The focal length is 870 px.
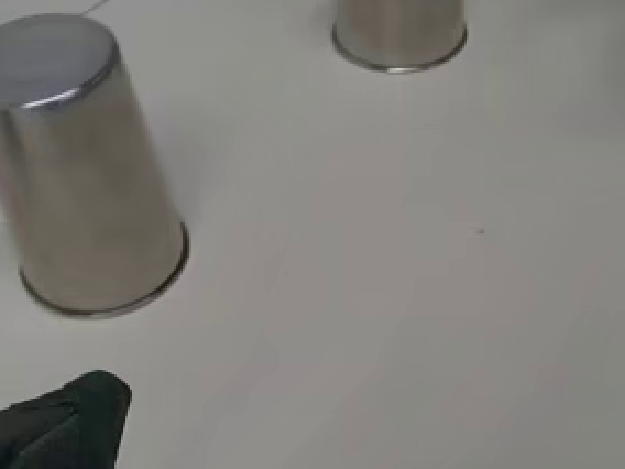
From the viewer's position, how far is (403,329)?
278 millimetres

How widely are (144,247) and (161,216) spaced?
0.012m

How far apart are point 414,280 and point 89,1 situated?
23.3cm

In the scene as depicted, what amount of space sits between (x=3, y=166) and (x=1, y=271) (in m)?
0.067

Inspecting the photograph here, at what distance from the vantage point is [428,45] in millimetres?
375

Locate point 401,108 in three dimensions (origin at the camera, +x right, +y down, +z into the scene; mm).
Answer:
(36, -50, 358)

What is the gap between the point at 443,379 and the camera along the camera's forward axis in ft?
0.863

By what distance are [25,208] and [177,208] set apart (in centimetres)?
7.0

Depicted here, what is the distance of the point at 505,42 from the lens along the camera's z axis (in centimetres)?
38.3

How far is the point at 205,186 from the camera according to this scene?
0.334 m

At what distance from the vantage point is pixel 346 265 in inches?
11.79

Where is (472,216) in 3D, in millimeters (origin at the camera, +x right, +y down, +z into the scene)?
(57, -6, 310)

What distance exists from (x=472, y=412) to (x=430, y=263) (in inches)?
2.41

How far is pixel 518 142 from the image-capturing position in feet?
1.105

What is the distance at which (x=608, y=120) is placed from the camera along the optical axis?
1.118 ft

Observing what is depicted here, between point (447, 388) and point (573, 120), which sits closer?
point (447, 388)

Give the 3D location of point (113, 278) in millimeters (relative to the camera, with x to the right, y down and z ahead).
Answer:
(-65, 15, 289)

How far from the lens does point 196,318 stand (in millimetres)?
291

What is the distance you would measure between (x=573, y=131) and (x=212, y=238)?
14.4 centimetres
